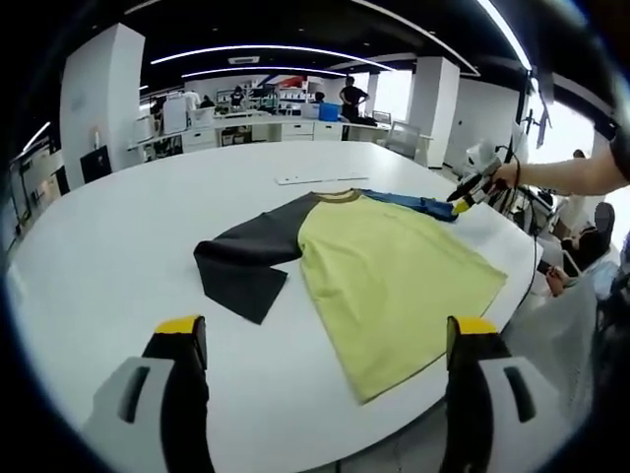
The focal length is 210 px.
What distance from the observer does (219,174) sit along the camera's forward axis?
23.46 inches

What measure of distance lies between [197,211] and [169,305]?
258 mm

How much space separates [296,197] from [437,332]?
16.10 inches

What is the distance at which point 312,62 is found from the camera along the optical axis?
5314 millimetres

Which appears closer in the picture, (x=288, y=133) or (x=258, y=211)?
(x=258, y=211)

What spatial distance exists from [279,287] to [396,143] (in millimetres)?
3028

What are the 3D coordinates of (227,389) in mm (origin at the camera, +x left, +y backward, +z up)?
(96, -146, -157)

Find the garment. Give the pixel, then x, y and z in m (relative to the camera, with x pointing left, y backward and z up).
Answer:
[394, 271], at (-0.109, -0.306, -0.060)

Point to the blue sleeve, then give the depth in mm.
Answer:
[418,204], 518 mm

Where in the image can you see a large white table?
(128, 236)

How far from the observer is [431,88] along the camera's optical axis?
3182mm

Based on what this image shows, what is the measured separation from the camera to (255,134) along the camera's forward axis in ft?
13.865

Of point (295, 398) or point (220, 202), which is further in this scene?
point (220, 202)

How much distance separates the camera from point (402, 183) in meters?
0.654

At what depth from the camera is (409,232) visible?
1.317 feet

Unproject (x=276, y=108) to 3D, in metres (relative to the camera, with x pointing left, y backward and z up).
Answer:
(1.295, -4.793, 3.328)

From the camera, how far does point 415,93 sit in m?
3.607

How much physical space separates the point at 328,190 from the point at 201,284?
388 millimetres

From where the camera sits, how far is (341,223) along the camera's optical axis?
1.318ft

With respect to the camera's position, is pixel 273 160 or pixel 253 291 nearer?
pixel 253 291

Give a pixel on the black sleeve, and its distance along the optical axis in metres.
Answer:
[246, 261], 0.292 metres
